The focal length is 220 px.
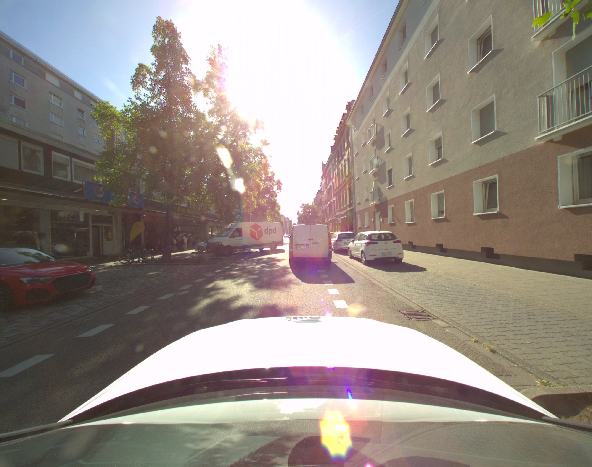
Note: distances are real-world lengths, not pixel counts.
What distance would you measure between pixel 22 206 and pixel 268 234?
14.0m

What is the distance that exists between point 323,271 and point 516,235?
646 centimetres

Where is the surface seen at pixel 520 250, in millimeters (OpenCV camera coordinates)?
(7059, 592, 7100)

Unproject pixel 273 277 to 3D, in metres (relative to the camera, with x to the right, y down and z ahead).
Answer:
(-0.93, 1.55, 7.64)

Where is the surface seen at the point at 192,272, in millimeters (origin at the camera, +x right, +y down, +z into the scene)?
(-4715, 1742, 9690)

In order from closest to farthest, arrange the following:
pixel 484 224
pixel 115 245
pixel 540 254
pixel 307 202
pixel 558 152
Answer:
pixel 558 152, pixel 540 254, pixel 484 224, pixel 115 245, pixel 307 202

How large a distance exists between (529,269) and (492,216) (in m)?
2.09

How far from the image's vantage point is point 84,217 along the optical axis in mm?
12900

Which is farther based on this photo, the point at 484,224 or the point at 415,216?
the point at 415,216

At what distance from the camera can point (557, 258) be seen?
20.0 feet

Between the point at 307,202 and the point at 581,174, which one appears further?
the point at 307,202

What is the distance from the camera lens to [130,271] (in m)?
10.3

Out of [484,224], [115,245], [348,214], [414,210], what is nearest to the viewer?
[484,224]

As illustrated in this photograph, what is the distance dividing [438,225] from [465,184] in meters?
2.51

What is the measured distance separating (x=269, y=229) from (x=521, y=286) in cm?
1638

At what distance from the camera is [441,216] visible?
1153 centimetres

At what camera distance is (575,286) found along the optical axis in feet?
16.3

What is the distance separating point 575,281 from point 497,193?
12.0 feet

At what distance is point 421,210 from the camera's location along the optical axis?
1279cm

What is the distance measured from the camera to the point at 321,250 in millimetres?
9252

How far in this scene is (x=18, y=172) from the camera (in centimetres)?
1118

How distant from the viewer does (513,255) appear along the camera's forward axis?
7.56 metres

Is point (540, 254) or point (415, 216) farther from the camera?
point (415, 216)
